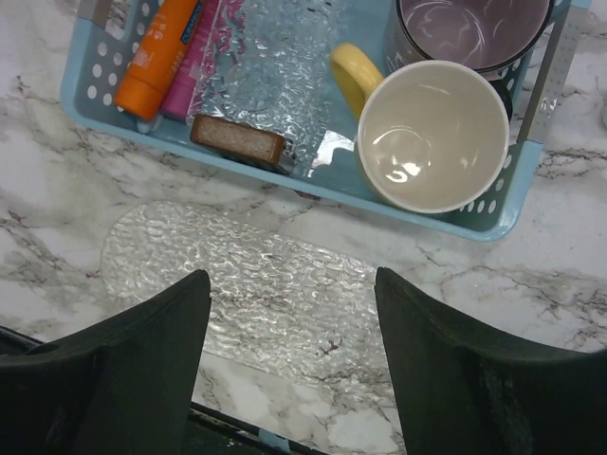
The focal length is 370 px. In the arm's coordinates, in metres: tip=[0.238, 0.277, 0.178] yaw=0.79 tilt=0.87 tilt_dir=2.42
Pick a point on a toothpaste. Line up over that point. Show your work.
Toothpaste: pixel (156, 58)
Going straight down, the gripper lands at: (315, 252)
Offset right in the image ≈ -0.105 m
Offset up in the image ≈ 0.141 m
Image right, in the arm's axes = (cos(yaw), sin(yaw)) = (cos(0.79), sin(0.79)) = (0.704, 0.710)
Image up, in the arm's axes = (-sin(yaw), cos(yaw)) = (-0.710, 0.704)
Move = offset right × image right + offset up × image up = -0.105 × (0.704, 0.710) + 0.141 × (-0.710, 0.704) = (-0.174, 0.025) m
New position = tip + move = (0.238, 0.277) + (-0.174, 0.025) = (0.064, 0.302) m
Length of the move = √((-0.174)² + 0.025²) = 0.176 m
Lined up already (within 0.02 m)? 0.176 ≥ 0.02, so no
